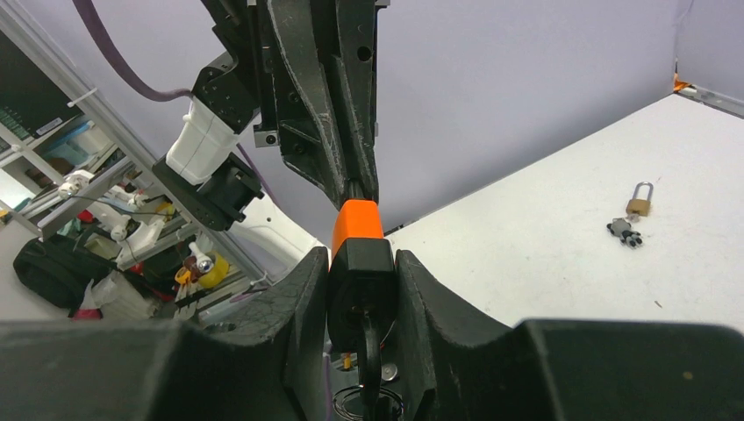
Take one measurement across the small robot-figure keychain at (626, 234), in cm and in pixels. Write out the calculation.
Actual size ~ 5.2 cm
Opposite edges: (613, 221), (637, 245)
Size in pixels = sqrt((637 - 613)**2 + (245 - 221)**2) = 34 px
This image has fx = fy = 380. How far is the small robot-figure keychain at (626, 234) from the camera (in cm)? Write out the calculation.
Depth = focal length * actual size / size in pixels = 380 * 5.2 / 34 = 58.1 cm
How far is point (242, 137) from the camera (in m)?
0.729
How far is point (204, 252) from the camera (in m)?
1.020
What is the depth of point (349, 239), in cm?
13.0
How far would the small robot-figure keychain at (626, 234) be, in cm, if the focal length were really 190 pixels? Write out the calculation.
Depth = focal length * actual size / size in pixels = 190 * 5.2 / 34 = 29.1 cm
